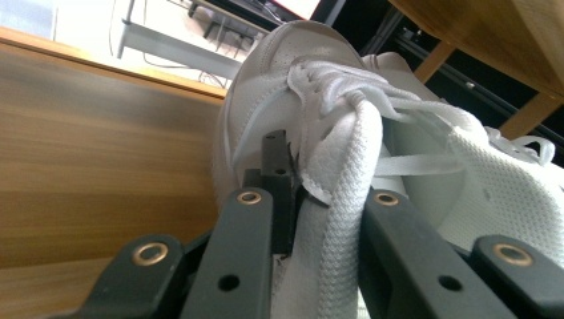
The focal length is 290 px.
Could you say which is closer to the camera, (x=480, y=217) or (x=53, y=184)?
(x=480, y=217)

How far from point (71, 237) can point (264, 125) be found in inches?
4.17

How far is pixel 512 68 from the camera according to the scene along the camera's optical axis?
0.904 feet

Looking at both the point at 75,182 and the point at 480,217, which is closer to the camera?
the point at 480,217

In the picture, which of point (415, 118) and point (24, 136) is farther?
point (24, 136)

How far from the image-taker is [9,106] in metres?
0.173

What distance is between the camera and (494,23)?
0.194 metres

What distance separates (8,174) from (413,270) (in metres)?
0.183

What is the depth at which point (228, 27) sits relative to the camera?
240.8 cm

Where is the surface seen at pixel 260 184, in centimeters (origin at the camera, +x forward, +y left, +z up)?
(9.2, 0.7, -0.8)

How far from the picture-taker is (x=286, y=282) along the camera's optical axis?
3.44 inches

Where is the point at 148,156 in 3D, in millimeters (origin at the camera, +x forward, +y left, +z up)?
(200, 93, 3)

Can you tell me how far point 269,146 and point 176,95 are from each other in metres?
0.214

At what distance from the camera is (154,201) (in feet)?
0.569

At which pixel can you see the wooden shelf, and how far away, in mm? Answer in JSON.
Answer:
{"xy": [100, 165], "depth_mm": 173}

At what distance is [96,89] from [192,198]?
0.124 meters

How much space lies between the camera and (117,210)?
156 millimetres

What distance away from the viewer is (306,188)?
89 millimetres
